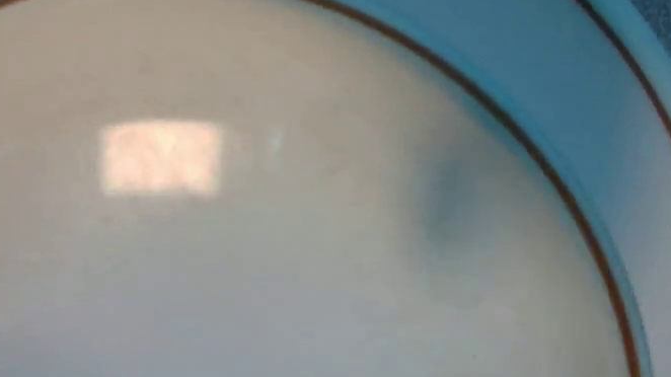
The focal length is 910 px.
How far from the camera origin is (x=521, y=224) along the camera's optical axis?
0.157m

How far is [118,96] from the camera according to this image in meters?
0.159

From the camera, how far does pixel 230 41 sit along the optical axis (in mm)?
155

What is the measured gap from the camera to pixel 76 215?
6.38 inches

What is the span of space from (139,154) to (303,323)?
42 millimetres

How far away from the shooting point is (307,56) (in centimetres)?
15.6

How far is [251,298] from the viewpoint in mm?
163

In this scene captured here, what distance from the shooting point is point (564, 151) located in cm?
15.1

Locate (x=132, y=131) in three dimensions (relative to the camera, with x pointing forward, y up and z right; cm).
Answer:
(16.1, 1.0, -3.6)

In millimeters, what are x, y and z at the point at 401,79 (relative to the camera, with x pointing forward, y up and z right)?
(156, 18, 11)

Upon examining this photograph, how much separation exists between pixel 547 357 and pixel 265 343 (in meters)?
0.048

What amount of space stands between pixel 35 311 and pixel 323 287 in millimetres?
53

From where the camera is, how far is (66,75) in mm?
157

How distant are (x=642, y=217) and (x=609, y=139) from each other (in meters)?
0.013

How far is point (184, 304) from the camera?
163mm

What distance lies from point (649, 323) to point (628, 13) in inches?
1.93

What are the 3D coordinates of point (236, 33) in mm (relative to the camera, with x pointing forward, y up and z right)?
(154, 26, -17)
